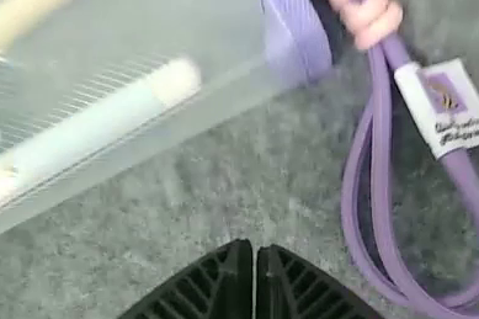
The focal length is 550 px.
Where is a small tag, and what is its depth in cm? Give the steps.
Position in the image: (441, 96)
Endpoints: (427, 68), (466, 147)
Apparent size = √((466 − 427)² + (147 − 68)²) = 88 px
Physical size ≈ 2.8 cm
Distance from the camera = focal length × physical size ÷ apparent size = 550 × 2.8 ÷ 88 = 17.5 cm
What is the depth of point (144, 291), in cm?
17.8
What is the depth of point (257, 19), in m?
0.184
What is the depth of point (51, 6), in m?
0.186
